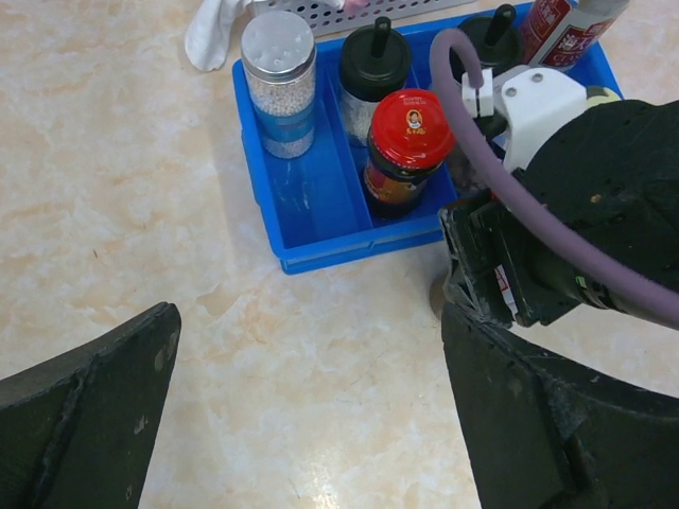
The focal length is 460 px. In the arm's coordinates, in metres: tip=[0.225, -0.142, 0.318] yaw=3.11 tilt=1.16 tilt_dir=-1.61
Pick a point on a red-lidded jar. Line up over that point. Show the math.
Red-lidded jar: pixel (412, 142)
Going straight down, the gripper lands at: (301, 364)
Offset right in the picture ≈ 0.080 m
Offset up in the picture ≈ 0.154 m
Picture right, in the arm's axes = (cos(yaw), sin(yaw)) = (cos(3.11), sin(3.11)) = (-1.000, 0.032)
Picture up, in the arm's axes = (-sin(yaw), cos(yaw)) = (-0.032, -1.000)
Move = offset right × picture right + offset up × picture up = 0.080 × (-1.000, 0.032) + 0.154 × (-0.032, -1.000) = (-0.085, -0.151) m
Target = tip + move = (0.225, -0.142) + (-0.085, -0.151) = (0.140, -0.293) m
Length of the move = √((-0.085)² + (-0.151)²) = 0.173 m
Lined up already (within 0.02 m)? 0.173 ≥ 0.02, so no
